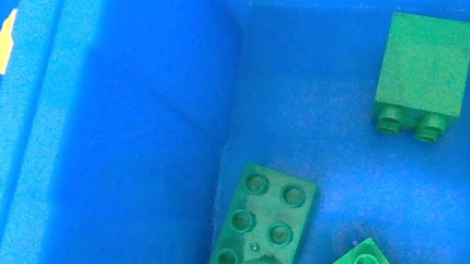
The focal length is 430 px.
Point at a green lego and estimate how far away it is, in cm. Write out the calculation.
Position in the image: (421, 85)
Opposite edges: (413, 128), (434, 18)
Size in pixels = sqrt((434 - 413)^2 + (128 - 18)^2) = 112 px
True size ≈ 4.5 cm
Depth = focal length * true size / size in pixels = 430 * 4.5 / 112 = 17.3 cm
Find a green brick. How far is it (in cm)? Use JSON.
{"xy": [261, 236], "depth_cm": 17.0}
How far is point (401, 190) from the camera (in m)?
0.18
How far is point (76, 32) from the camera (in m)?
0.10
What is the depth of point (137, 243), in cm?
12.9
